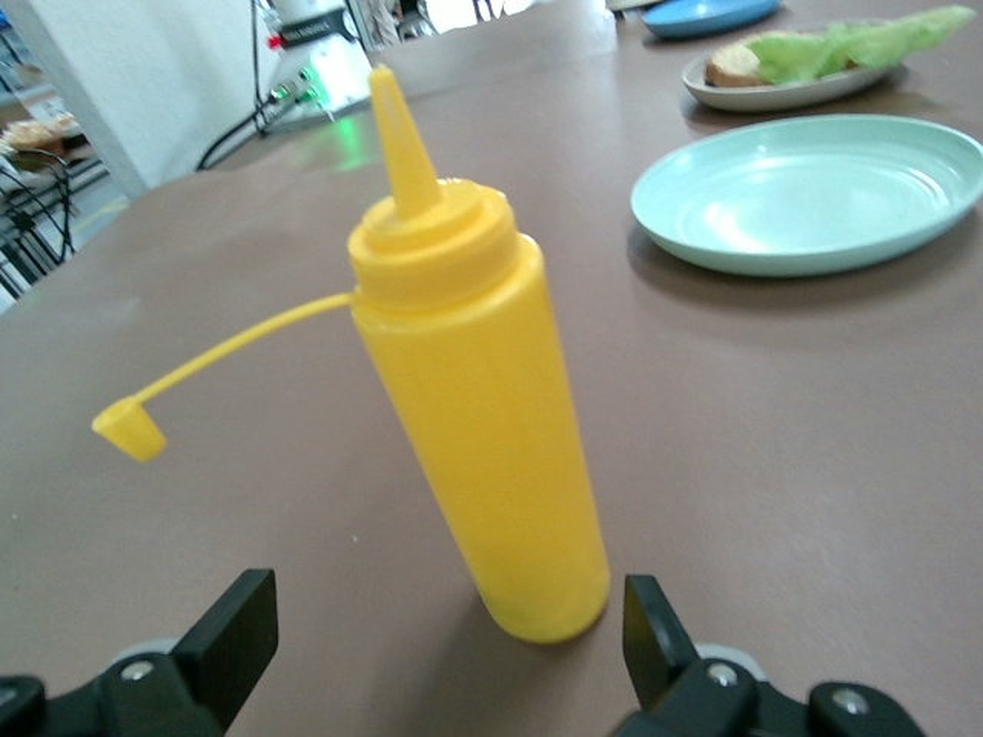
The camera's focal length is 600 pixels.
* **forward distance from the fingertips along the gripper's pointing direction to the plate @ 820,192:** 0.238 m
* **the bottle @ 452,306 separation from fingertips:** 0.084 m
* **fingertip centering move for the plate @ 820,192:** Right 0.226 m and up 0.150 m
